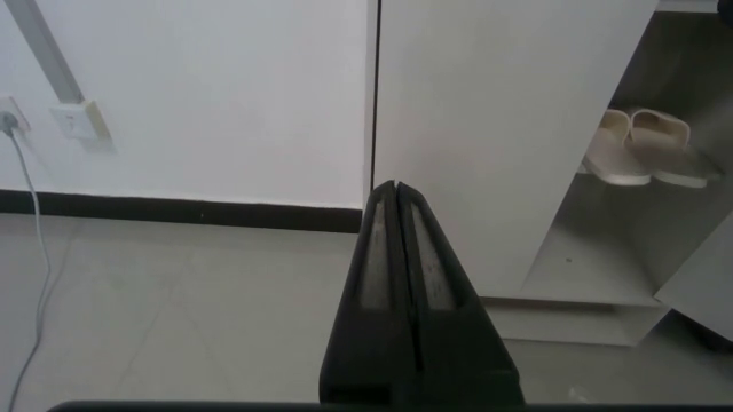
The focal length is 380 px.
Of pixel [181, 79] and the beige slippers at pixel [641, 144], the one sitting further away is pixel [181, 79].
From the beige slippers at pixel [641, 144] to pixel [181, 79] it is 68.1 cm.
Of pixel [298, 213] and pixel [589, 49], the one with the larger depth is pixel [298, 213].
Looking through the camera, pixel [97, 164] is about 71.7 cm away.
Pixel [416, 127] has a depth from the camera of 36.9 cm.
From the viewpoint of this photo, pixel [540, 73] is 33.2 cm away.
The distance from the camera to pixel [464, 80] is 33.7 cm.
